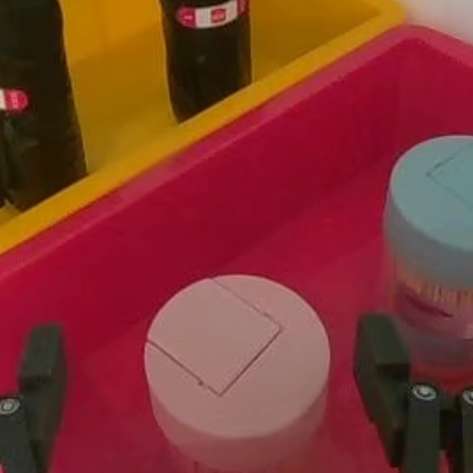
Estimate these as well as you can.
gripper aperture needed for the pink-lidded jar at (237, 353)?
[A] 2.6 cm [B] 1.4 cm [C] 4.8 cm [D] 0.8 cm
C
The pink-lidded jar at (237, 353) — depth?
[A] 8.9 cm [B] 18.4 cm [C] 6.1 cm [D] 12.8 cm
B
